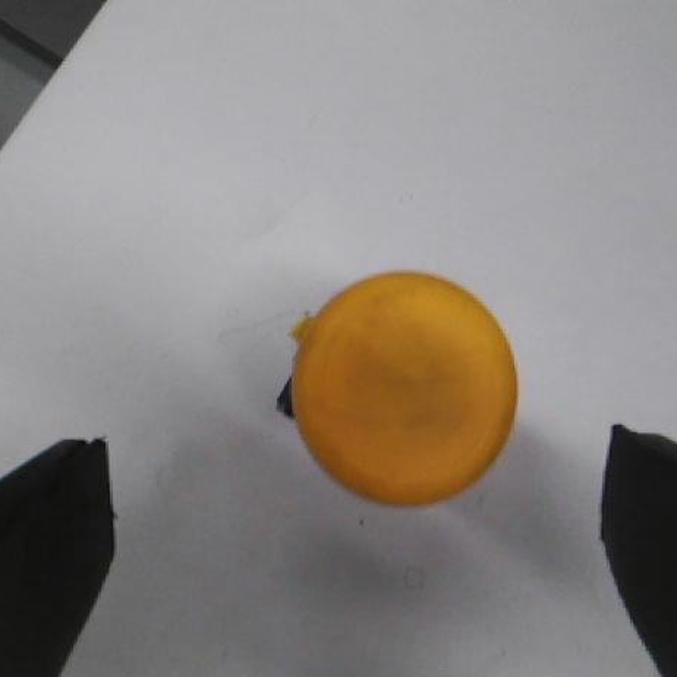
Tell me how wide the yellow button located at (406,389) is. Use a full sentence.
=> The span of the yellow button located at (406,389) from edge to edge is 0.038 m.
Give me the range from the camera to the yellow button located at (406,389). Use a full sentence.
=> The depth of the yellow button located at (406,389) is 0.120 m.
